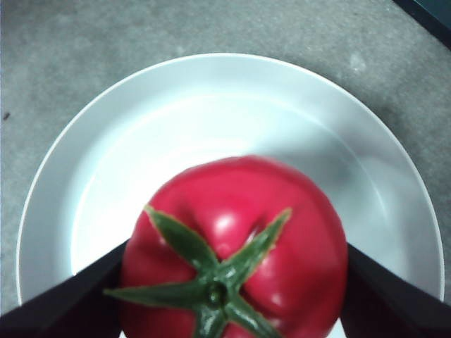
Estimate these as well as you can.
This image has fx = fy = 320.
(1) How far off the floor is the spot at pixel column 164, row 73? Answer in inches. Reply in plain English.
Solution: Its height is 0.6 in.
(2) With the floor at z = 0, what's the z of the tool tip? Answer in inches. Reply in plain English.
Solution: I'd estimate 1.3 in.
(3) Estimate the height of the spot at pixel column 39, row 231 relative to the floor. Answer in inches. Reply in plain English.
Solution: It's 0.6 in up.
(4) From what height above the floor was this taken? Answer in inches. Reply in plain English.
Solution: It's 6.2 in up.
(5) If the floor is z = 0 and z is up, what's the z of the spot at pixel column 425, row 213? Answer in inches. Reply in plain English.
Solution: It's 0.6 in up.
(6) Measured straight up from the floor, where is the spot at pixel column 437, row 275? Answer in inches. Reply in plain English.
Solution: It's 0.7 in up.
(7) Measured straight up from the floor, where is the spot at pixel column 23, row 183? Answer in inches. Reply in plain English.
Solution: It's 0.0 in up.
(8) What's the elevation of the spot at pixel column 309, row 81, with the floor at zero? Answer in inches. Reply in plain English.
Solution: Its height is 0.6 in.
